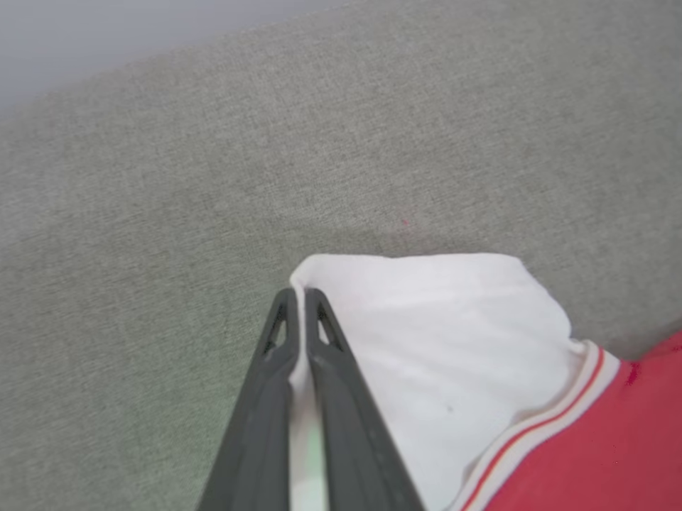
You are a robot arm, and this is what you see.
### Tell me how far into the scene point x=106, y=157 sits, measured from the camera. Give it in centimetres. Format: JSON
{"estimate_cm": 15.5}

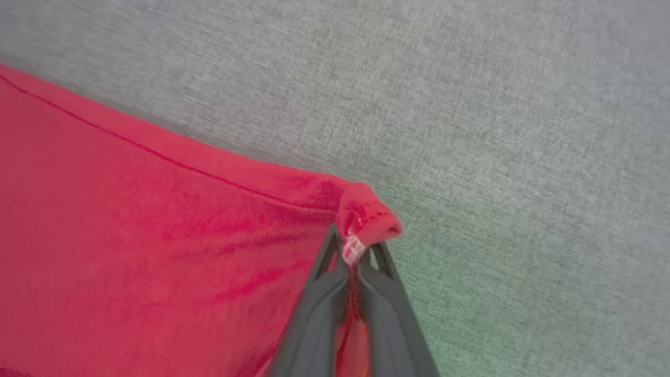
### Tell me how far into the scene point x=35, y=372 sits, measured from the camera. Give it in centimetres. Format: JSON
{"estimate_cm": 10.7}

